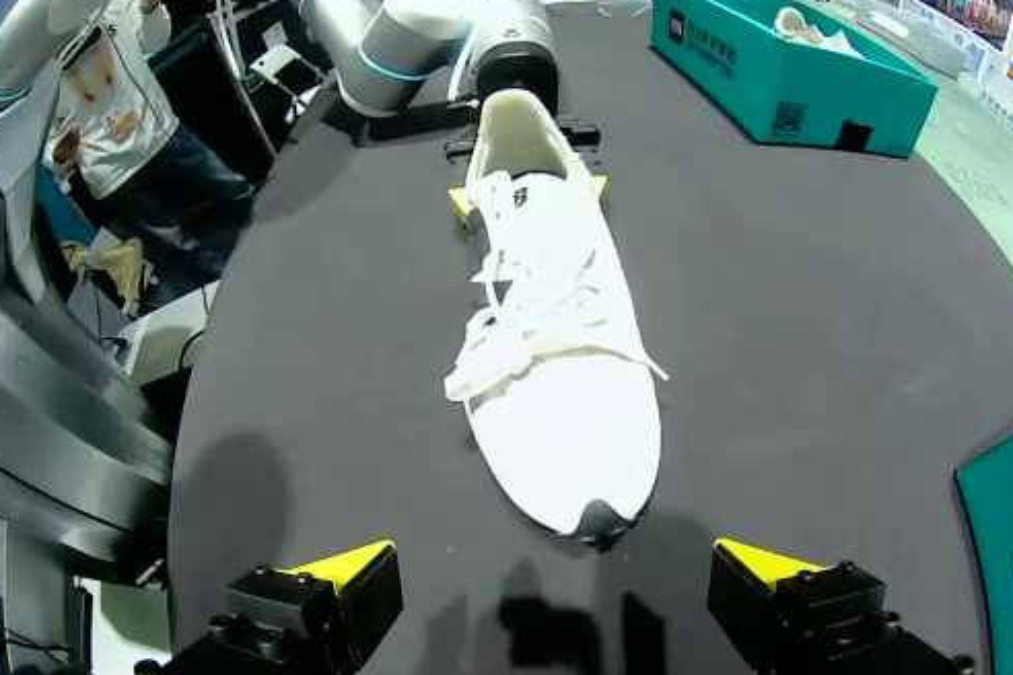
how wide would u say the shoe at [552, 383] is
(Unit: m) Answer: 0.095
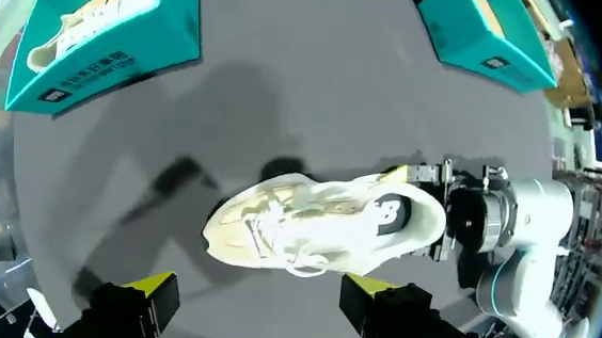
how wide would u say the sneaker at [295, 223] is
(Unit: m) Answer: 0.095
